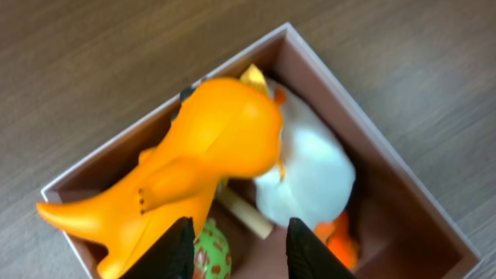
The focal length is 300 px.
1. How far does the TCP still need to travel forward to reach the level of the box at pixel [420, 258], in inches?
3.2 inches
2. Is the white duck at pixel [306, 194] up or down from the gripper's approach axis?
Down
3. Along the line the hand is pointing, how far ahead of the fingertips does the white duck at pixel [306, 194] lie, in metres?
0.091 metres
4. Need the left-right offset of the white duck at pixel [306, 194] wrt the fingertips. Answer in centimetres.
Right 4.4 centimetres
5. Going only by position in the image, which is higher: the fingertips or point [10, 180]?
Point [10, 180]
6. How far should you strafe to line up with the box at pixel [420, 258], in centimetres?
Right 12.9 centimetres
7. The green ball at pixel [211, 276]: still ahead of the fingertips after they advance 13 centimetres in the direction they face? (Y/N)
N
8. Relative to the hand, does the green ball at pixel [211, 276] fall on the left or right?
Left
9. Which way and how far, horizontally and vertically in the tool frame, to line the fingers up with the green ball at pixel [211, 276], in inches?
Left 0.8 inches; down 4.2 inches
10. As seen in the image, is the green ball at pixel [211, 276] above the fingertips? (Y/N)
N
